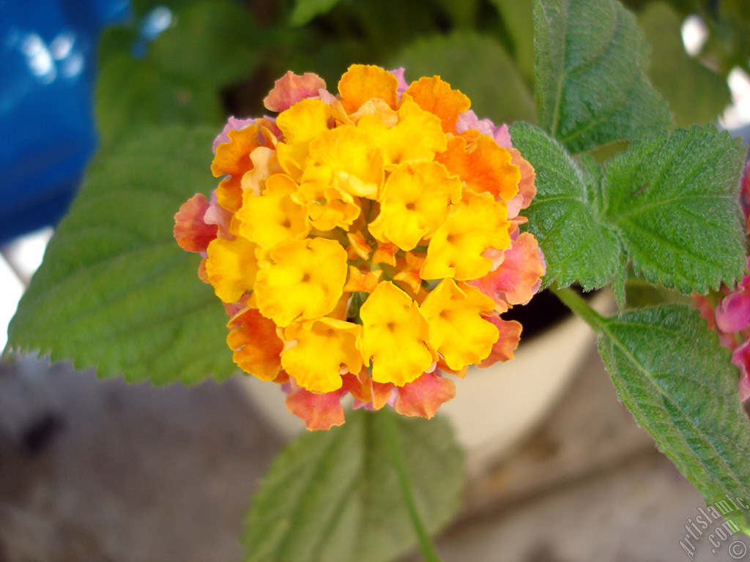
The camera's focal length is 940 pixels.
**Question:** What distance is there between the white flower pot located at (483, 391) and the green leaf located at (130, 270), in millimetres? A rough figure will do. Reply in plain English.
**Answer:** approx 70 mm

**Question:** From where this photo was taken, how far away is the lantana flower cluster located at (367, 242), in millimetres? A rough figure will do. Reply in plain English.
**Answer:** Its depth is about 103 mm.

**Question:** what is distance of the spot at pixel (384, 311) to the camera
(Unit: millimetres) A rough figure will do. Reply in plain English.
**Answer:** It's about 97 mm away.

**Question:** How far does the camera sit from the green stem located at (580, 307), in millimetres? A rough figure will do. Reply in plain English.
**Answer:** Approximately 120 mm.

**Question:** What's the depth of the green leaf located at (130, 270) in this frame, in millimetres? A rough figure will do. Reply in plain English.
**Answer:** About 139 mm from the camera.

